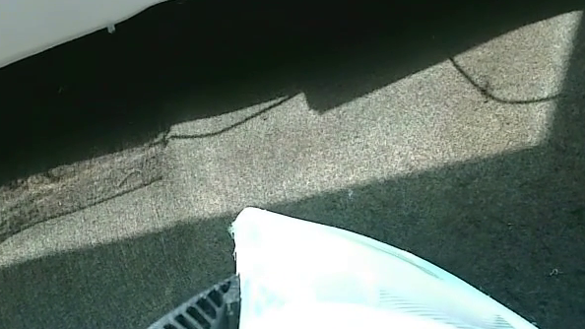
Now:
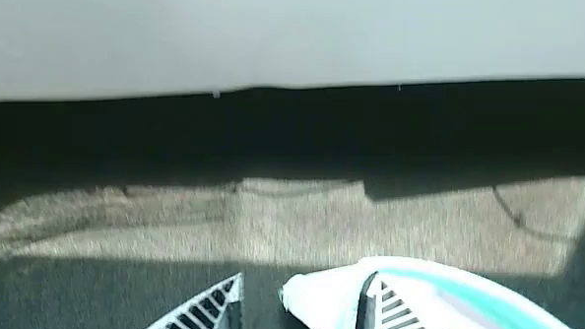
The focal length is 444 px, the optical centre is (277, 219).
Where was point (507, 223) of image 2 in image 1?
[474, 96]
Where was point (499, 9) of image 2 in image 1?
out of view
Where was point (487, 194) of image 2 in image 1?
[445, 68]
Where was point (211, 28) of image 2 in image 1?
out of view
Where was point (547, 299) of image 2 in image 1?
[531, 175]
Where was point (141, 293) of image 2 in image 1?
[100, 283]
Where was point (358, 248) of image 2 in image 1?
[315, 173]
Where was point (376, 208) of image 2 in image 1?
[324, 118]
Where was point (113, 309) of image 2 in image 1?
[77, 308]
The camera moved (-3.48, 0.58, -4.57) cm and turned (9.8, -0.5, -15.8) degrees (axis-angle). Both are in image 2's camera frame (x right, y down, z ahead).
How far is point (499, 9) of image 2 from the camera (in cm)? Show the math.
Same point in image 1: out of view, so can't triangulate
Depth by eye ≈ 30.7 cm
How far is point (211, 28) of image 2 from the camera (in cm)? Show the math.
Same point in image 1: out of view, so can't triangulate
Depth by eye ≈ 31.4 cm
